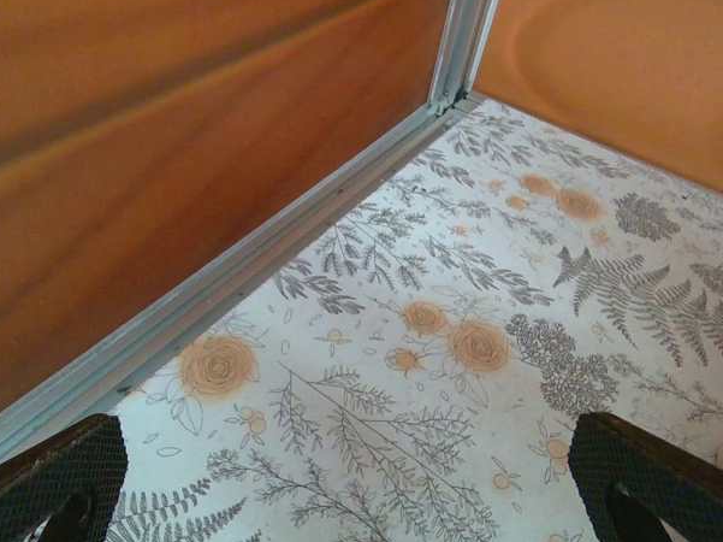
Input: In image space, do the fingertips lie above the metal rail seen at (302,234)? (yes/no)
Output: No.
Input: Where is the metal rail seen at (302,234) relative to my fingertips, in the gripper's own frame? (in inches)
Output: The TCP reaches the metal rail seen at (302,234) after a tool-frame translation of 1.3 inches to the left, 2.6 inches down and 11.1 inches forward.
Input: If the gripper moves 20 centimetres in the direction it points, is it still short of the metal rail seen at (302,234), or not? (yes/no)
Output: yes
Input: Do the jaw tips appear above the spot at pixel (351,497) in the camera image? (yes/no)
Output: Yes.
